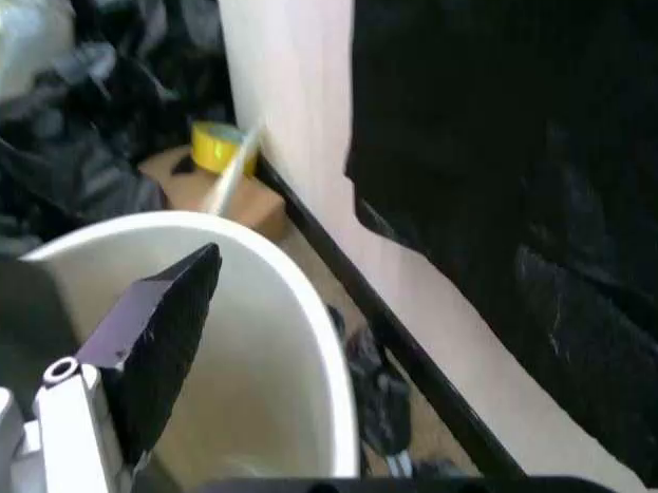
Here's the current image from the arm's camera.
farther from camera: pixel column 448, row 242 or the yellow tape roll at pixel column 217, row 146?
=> the yellow tape roll at pixel column 217, row 146
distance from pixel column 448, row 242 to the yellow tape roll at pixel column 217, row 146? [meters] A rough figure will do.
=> ~0.47m
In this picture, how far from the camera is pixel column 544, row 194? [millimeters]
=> ~182mm
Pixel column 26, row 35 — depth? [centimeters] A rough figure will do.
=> ~60cm
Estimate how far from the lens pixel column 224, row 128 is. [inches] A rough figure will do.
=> ~26in
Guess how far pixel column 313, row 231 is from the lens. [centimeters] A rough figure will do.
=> ~58cm
